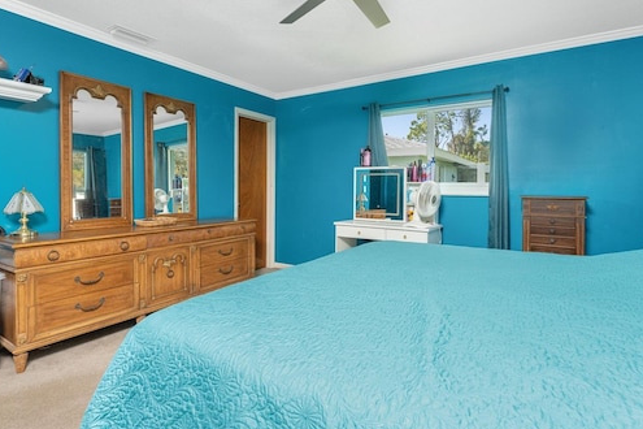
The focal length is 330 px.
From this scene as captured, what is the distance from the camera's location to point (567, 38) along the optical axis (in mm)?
2900

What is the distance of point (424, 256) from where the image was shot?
1.78 meters

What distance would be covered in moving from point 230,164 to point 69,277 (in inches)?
87.9

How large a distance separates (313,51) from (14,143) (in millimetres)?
2608

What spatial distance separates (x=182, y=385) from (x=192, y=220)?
10.0ft

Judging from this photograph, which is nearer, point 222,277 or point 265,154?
point 222,277

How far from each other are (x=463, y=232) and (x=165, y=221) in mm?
3050

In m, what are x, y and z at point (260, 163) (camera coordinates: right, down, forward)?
(-0.91, -0.78, 4.91)

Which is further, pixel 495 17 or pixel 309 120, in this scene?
pixel 309 120

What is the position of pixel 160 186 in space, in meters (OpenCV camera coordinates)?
(-1.66, -0.30, 3.43)

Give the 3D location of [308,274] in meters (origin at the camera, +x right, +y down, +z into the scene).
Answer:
(-0.05, 0.25, 1.39)

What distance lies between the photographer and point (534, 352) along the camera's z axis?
28.6 inches

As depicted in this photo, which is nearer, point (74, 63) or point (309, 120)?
point (74, 63)

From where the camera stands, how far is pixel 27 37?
248cm

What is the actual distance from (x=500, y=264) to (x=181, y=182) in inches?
126

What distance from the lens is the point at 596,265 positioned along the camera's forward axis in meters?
1.42

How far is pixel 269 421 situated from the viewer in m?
0.69

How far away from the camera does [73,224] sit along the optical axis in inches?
111

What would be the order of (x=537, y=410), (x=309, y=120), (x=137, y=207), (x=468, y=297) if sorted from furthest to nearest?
(x=309, y=120)
(x=137, y=207)
(x=468, y=297)
(x=537, y=410)

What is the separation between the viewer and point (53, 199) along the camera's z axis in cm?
271

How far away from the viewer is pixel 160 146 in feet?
11.2

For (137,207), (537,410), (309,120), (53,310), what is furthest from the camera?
(309,120)

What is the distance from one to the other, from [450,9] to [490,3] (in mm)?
278
